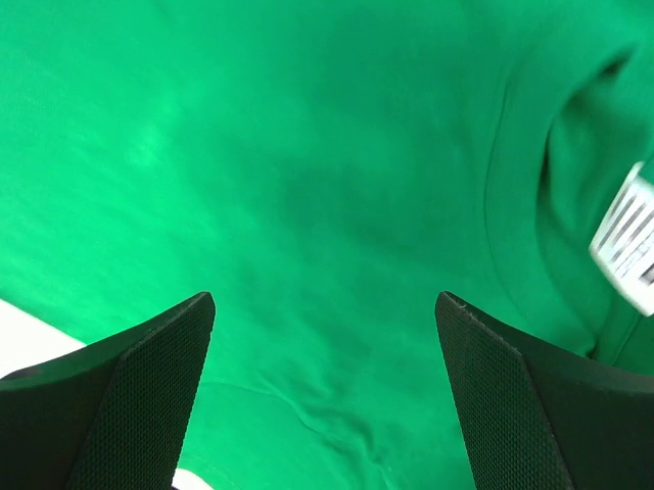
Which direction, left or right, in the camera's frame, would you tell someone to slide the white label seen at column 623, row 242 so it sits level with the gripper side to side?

Left

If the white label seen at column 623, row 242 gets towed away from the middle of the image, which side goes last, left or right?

Left

